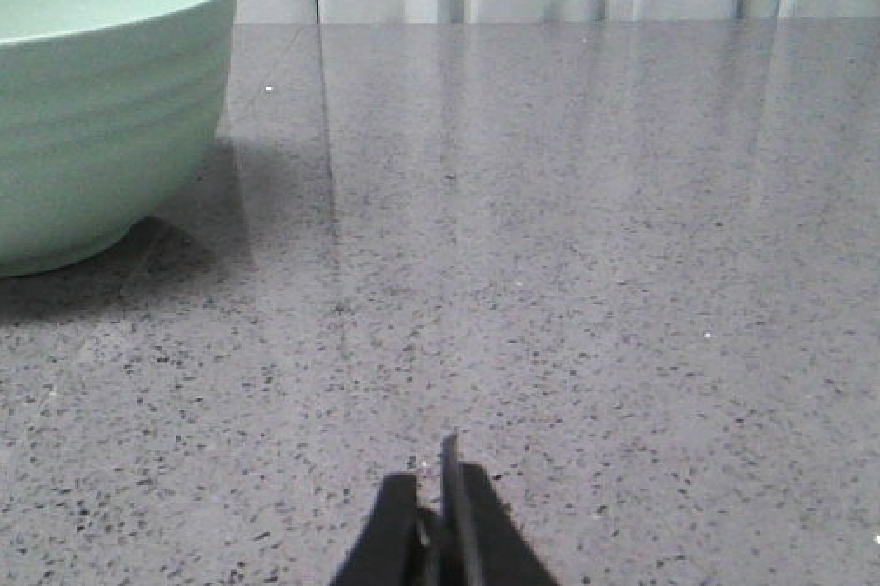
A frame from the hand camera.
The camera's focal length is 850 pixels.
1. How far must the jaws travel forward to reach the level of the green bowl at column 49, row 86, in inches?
6.5
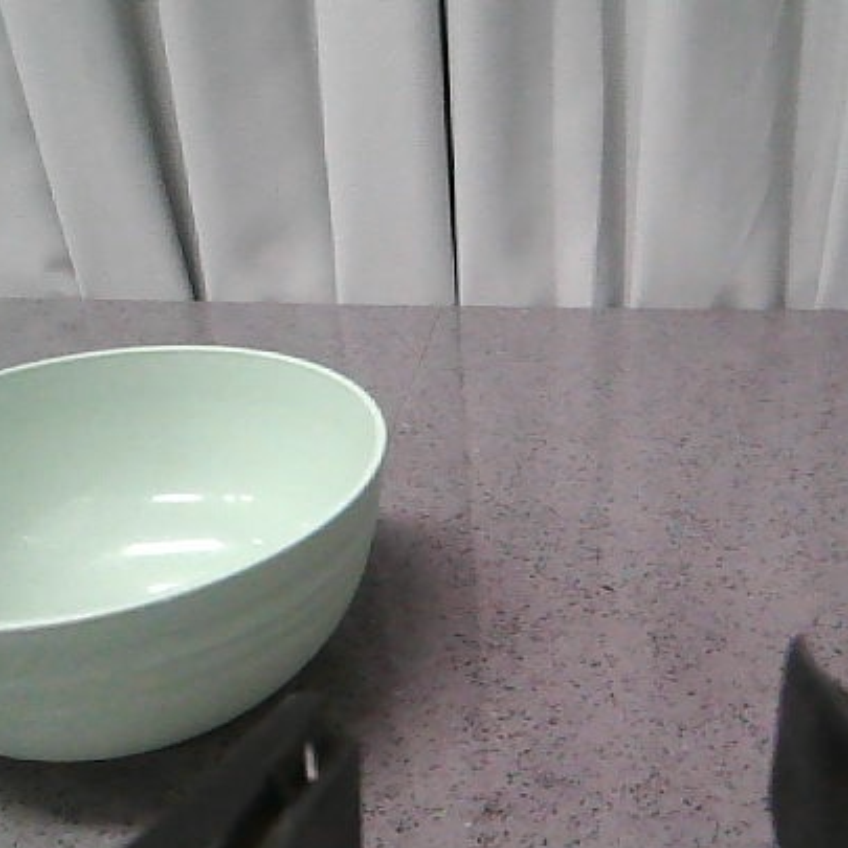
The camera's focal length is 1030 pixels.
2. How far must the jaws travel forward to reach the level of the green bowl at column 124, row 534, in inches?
12.4
